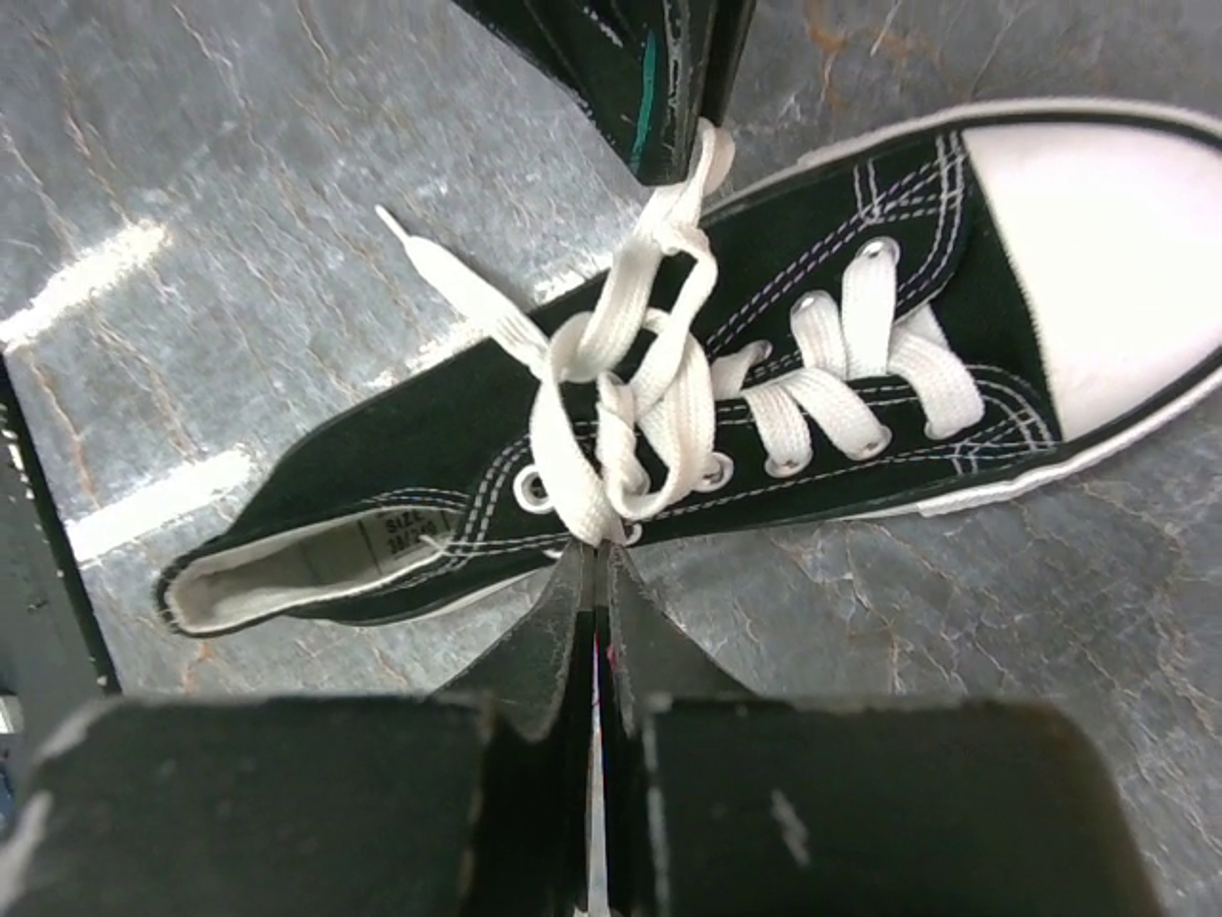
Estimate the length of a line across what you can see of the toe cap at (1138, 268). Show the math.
Physical size ≈ 5.5 cm
Edge pixels: (1090, 124), (1176, 380)
Size in pixels = √((1176 - 1090)² + (380 - 124)²) = 270 px
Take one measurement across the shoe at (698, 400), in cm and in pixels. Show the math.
Physical size ≈ 7.6 cm
Edge pixels: (657, 192), (724, 530)
Size in pixels = √((724 - 657)² + (530 - 192)²) = 345 px
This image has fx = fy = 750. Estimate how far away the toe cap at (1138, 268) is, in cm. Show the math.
Distance from the camera = focal length × physical size / size in pixels = 750 × 5.5 / 270 = 15.3 cm
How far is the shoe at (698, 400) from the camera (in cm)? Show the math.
Distance from the camera = focal length × physical size / size in pixels = 750 × 7.6 / 345 = 16.5 cm
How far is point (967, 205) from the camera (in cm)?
15.2
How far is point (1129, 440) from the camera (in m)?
0.157
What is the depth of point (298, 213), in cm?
23.8
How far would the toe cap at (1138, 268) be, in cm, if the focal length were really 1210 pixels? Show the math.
Distance from the camera = focal length × physical size / size in pixels = 1210 × 5.5 / 270 = 24.6 cm
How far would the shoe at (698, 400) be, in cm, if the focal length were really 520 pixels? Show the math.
Distance from the camera = focal length × physical size / size in pixels = 520 × 7.6 / 345 = 11.5 cm
